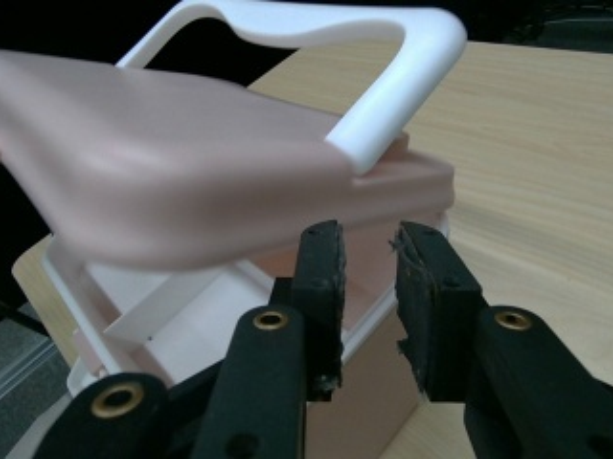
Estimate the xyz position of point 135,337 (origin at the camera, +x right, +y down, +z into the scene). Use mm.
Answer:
(-96, 61, 239)

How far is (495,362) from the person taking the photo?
0.061m

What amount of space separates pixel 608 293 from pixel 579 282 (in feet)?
0.060

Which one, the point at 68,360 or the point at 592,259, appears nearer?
the point at 592,259

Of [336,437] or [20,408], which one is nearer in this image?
[336,437]

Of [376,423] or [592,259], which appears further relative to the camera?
[592,259]

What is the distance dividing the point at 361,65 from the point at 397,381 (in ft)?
1.602

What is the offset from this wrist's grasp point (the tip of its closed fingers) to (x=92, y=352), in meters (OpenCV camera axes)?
(-0.123, 0.056, 0.104)

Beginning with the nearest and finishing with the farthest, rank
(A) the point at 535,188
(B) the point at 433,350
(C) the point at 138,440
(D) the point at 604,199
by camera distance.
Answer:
(C) the point at 138,440 → (B) the point at 433,350 → (D) the point at 604,199 → (A) the point at 535,188

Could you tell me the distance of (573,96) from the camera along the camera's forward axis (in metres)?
0.412

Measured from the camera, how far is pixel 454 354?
0.241ft

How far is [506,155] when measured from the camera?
0.384 m

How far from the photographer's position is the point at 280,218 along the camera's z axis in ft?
0.405

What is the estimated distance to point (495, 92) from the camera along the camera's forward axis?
0.455m

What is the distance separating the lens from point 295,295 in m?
0.074

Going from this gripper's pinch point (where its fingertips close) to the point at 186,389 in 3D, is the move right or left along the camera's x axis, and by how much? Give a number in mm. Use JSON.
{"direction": "left", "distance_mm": 35}

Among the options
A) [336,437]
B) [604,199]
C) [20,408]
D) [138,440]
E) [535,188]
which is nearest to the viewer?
[138,440]

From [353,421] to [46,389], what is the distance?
1.276m

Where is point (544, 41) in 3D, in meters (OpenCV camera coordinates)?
(0.977, -0.774, 1.636)

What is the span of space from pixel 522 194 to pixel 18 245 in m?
1.053

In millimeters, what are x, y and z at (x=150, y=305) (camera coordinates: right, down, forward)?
(-87, 43, 240)

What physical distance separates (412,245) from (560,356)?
0.125ft

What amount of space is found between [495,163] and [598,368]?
0.204 m

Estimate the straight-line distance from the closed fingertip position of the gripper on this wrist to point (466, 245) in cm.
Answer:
24.7

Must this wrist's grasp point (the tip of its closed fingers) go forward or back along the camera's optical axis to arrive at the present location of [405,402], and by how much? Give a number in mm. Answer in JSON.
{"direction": "forward", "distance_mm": 129}

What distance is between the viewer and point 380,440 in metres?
0.236

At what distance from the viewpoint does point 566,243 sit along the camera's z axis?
0.303 meters
